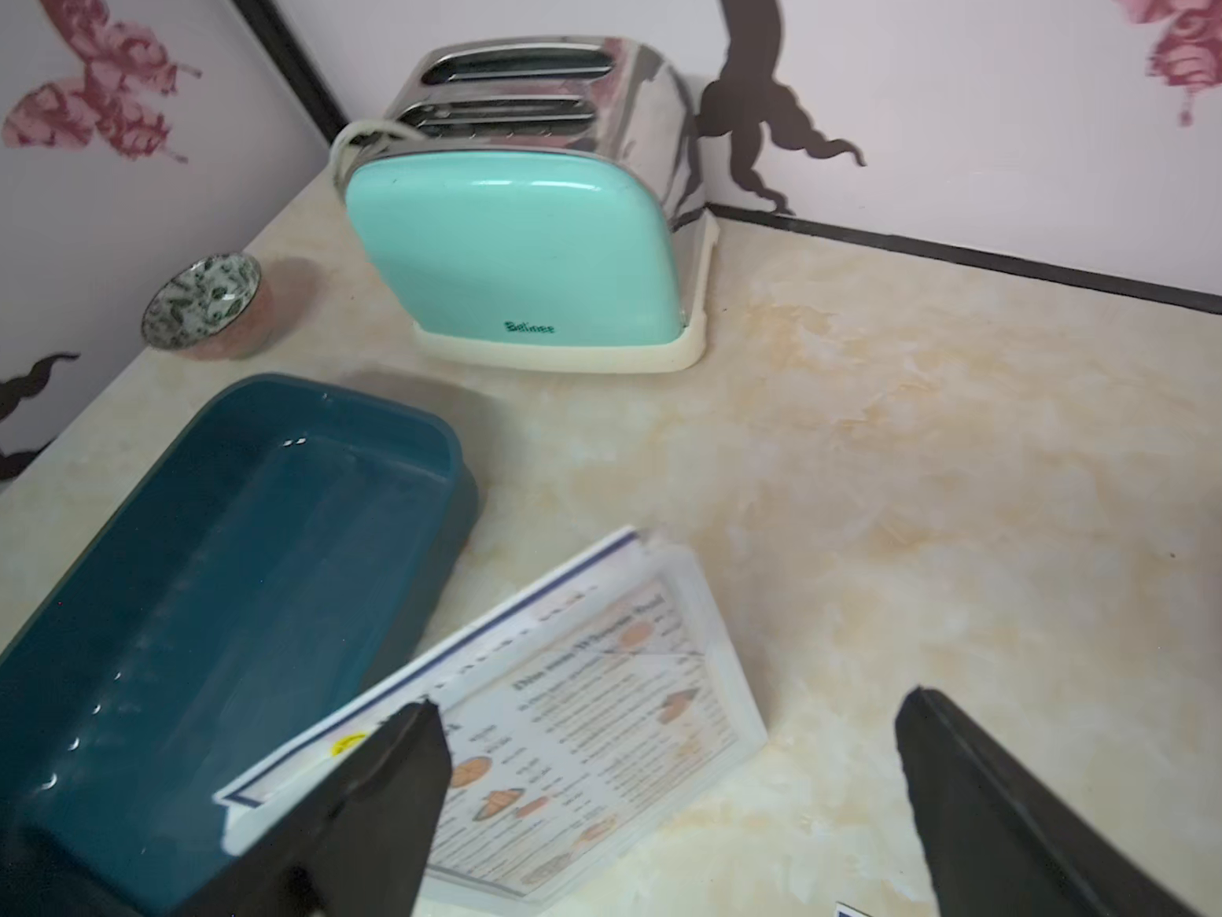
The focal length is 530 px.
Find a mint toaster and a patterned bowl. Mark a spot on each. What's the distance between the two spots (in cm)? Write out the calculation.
Mint toaster: at (521, 184), depth ~ 34.3 cm
Patterned bowl: at (196, 315), depth ~ 55.9 cm
Offset in the image plane ~ 40.8 cm
Depth offset = 55.9 - 34.3 = 21.6 cm
Straight-line distance = sqrt(offset in the image plane**2 + depth offset**2) = sqrt(40.8**2 + 21.6**2) = 46.2 cm
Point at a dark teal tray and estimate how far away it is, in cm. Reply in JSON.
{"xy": [248, 594], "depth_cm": 42.0}
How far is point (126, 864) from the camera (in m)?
0.344
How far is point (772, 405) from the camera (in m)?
0.450
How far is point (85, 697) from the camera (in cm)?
38.5
